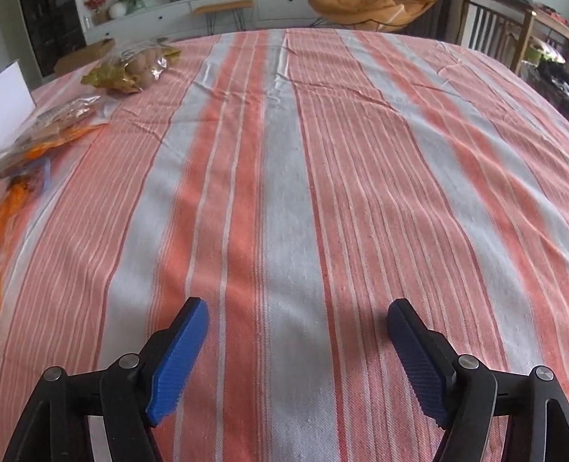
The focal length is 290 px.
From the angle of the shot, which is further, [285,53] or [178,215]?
[285,53]

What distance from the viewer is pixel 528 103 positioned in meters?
0.259

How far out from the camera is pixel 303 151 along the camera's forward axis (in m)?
0.186

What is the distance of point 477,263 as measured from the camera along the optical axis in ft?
0.422

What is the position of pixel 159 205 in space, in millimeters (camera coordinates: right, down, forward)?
(-76, -15, 163)

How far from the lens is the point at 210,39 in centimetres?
38.2

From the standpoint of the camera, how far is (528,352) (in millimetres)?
95

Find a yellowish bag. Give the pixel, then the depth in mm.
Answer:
(132,69), 241 mm

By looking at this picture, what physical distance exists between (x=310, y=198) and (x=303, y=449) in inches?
4.91

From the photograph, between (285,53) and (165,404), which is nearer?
(165,404)

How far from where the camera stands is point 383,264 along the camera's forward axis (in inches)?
5.24

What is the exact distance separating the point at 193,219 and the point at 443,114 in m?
0.227

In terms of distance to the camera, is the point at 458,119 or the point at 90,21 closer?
the point at 458,119

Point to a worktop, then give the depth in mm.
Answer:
(299,179), 170 mm

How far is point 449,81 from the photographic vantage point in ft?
0.889

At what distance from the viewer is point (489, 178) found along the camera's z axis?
0.549ft

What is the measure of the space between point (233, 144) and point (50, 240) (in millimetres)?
148

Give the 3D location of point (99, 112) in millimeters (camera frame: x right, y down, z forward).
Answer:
(-207, -130, 255)

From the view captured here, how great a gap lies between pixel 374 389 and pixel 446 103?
26.3cm
